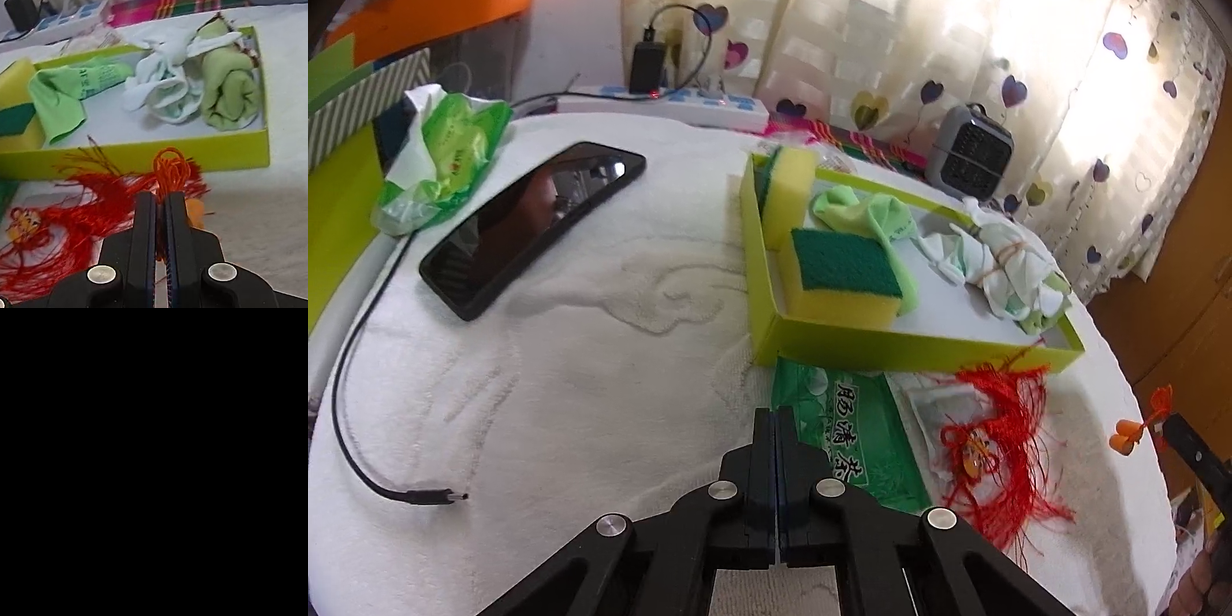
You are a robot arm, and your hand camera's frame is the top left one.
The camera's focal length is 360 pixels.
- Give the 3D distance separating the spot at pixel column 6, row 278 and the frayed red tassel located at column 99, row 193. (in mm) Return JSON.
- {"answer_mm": 92}
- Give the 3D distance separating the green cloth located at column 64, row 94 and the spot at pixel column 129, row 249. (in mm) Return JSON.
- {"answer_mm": 273}
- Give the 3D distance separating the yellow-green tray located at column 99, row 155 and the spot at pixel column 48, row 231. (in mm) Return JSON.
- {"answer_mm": 65}
